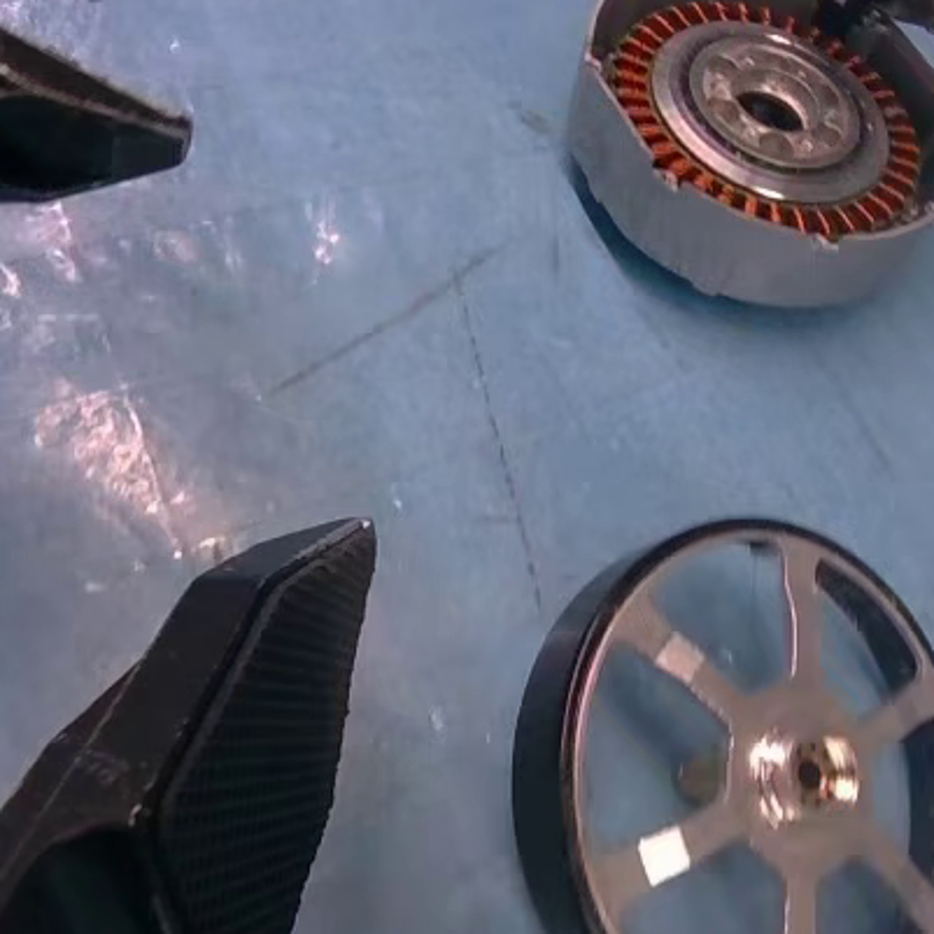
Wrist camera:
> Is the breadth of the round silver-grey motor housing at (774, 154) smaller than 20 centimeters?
Yes.
